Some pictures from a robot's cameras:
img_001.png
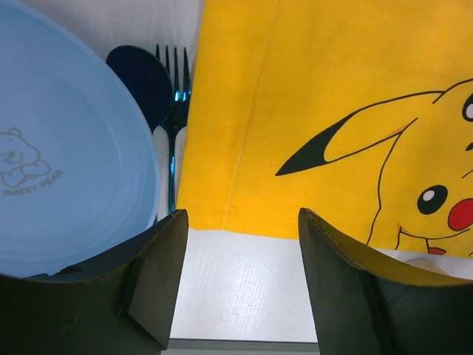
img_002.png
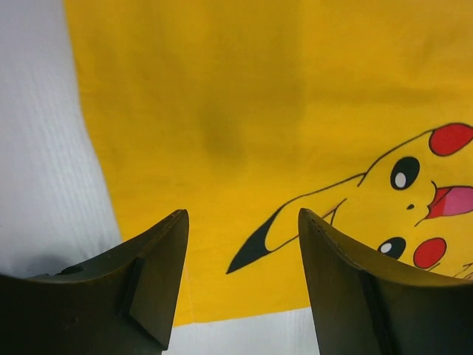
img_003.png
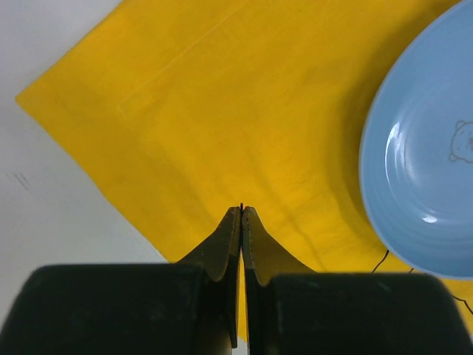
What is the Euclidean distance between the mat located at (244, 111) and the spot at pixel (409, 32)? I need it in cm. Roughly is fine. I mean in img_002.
11
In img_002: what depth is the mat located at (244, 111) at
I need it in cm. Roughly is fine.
18
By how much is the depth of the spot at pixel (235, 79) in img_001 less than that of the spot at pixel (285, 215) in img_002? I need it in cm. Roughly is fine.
3
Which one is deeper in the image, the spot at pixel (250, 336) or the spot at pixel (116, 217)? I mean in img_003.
spot at pixel (116, 217)
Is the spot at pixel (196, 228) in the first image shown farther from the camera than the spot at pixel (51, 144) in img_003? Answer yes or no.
Yes
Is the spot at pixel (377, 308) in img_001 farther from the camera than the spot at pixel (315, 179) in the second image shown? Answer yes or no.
No
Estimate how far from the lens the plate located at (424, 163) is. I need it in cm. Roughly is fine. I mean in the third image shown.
21
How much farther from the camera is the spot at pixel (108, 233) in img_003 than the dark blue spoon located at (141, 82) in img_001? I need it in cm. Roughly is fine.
3
